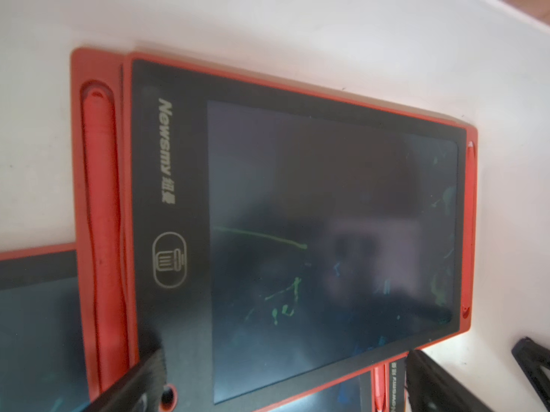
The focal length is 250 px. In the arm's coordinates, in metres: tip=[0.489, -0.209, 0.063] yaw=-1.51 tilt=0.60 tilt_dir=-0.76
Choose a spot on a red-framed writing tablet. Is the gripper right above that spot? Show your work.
Red-framed writing tablet: at (316, 233)
Spot straight below the gripper: (261, 334)
Gap right in the image ≈ 0.031 m
Gap up in the image ≈ 0.042 m
Image right, in the arm's axes = (cos(yaw), sin(yaw)) = (cos(-1.51), sin(-1.51)) = (0.061, -0.998)
Image up, in the arm's axes = (-sin(yaw), cos(yaw)) = (0.998, 0.061)
Move = gap right × image right + gap up × image up = 0.031 × (0.061, -0.998) + 0.042 × (0.998, 0.061) = (0.044, -0.028) m
New position = tip + move = (0.489, -0.209) + (0.044, -0.028) = (0.533, -0.237) m
Length of the move = √(0.044² + (-0.028)²) = 0.052 m
Lined up (within 0.02 m)? 0.052 ≥ 0.02, so no
